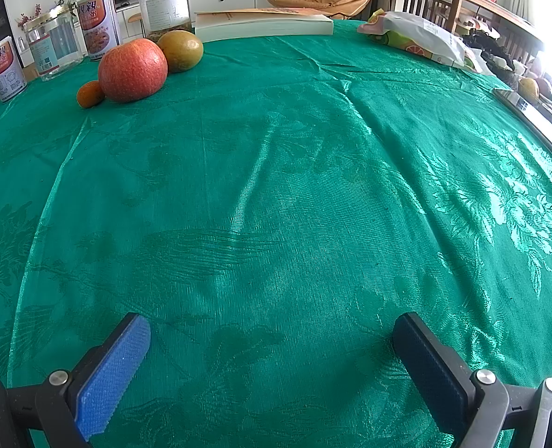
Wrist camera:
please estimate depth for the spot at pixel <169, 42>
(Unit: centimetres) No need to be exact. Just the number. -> 24
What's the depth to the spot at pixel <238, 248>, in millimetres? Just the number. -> 135
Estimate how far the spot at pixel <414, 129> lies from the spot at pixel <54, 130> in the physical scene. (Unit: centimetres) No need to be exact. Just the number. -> 33
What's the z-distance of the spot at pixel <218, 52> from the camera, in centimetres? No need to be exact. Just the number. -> 31
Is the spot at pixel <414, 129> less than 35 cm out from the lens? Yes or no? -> Yes.
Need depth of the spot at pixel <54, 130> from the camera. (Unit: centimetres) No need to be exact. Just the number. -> 21
